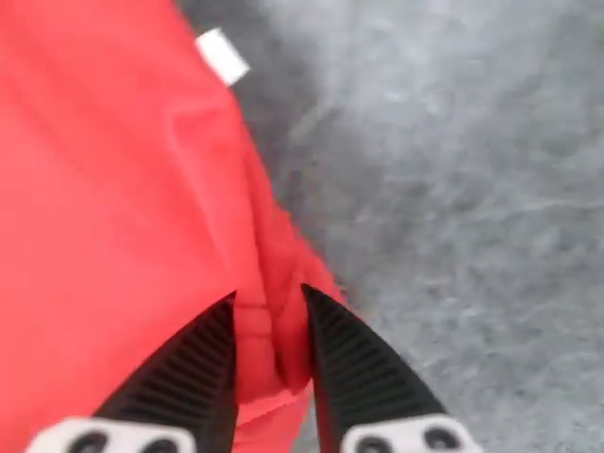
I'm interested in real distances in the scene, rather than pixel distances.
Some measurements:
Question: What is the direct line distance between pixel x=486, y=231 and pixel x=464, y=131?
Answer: 3.8 centimetres

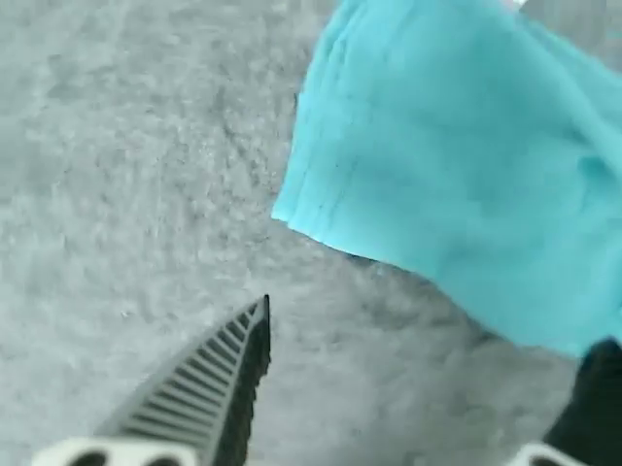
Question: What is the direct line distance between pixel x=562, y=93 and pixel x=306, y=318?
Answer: 13.6 centimetres

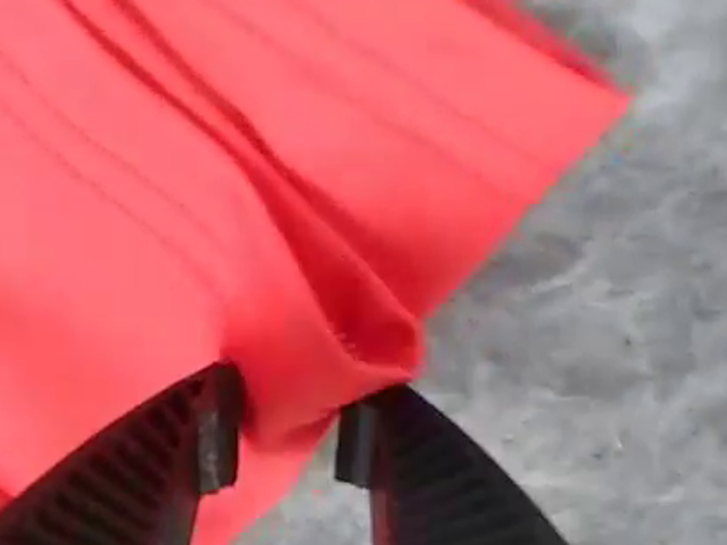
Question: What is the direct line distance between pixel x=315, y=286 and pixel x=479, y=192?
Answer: 2.8 centimetres

